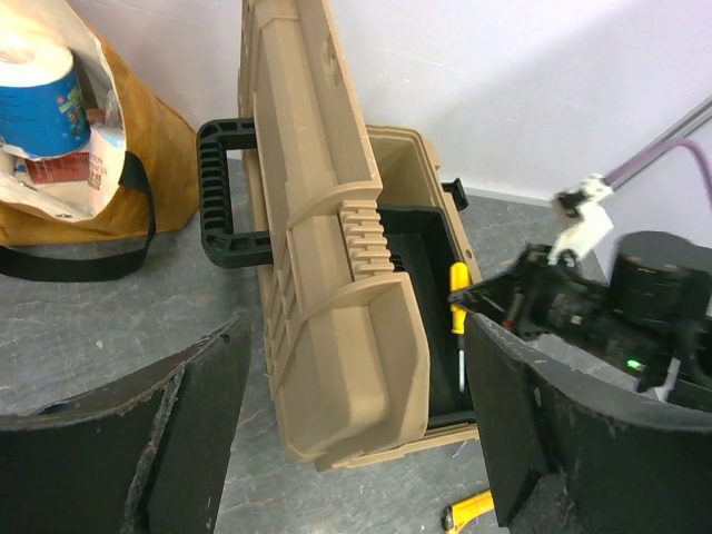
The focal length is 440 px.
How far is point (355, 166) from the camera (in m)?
0.239
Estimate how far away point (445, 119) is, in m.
0.770
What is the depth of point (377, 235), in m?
0.228
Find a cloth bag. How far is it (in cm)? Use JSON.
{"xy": [167, 134], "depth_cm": 49.3}
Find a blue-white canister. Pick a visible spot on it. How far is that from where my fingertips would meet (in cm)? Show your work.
Where the fingertips would meet: pixel (356, 325), depth ≈ 14.9 cm
Blue-white canister: pixel (42, 114), depth ≈ 50.3 cm
Forward = object depth - fingertip depth = 50.3 - 14.9 = 35.4 cm
Right of the fingertips ≈ -37.1 cm
Down from the fingertips ≈ -19.9 cm
Straight-line distance = √(forward² + right² + down²) = √(35.4² + (-37.1)² + (-19.9)²) = 55.0 cm
